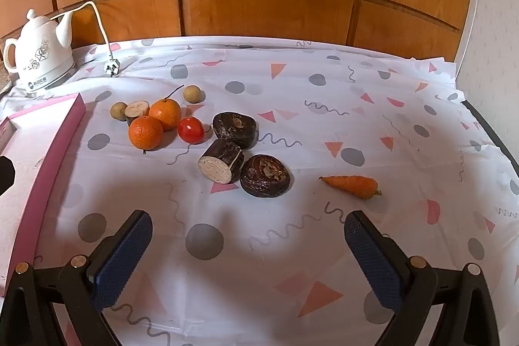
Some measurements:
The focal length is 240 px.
[request] If you numbered the red tomato at (190, 129) and the carrot from left to right, which would get number 1: the red tomato at (190, 129) or the carrot?
1: the red tomato
2: the carrot
[reply] 1
[request] If a crop box centered on the red tomato at (190, 129) were slid until it was centered on the carrot, would it slide right or left?
1: right
2: left
[reply] 1
[request] Splitting the image down the middle and listing items per half, on which half's list, left or right, does the small tan fruit at (118, 108) not appear?
1: right
2: left
[reply] 1
